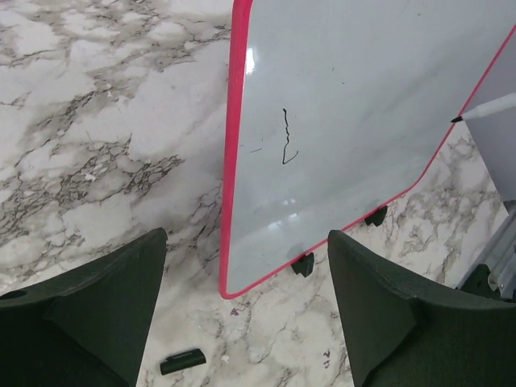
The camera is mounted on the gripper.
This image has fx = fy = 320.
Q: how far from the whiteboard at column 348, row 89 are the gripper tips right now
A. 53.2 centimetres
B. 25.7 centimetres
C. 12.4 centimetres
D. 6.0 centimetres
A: C
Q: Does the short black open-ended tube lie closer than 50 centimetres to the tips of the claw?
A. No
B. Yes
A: B
